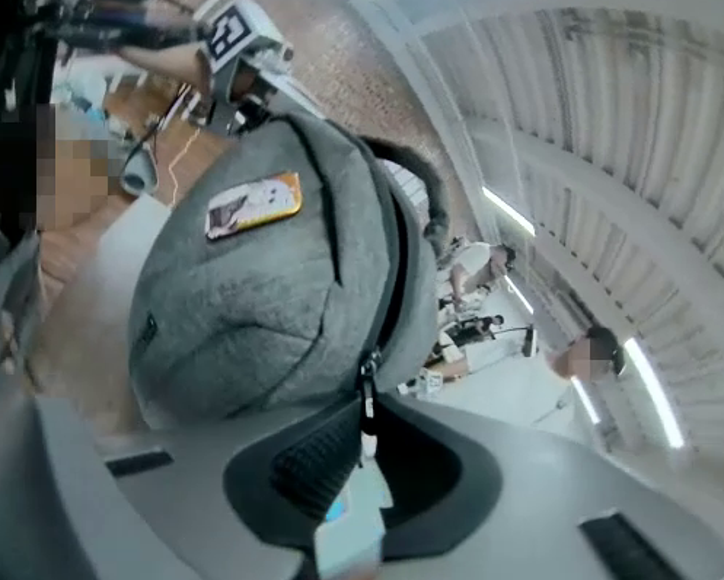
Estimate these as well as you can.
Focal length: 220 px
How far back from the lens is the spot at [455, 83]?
~2.28 m.

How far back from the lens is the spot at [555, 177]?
~1.60 m.

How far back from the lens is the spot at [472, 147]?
~2.68 m.

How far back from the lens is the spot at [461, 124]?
~2.46 m.

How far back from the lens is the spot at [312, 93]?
~2.31 m.

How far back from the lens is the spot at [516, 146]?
~1.92 m.

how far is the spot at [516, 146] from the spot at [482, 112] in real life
~0.96 m.

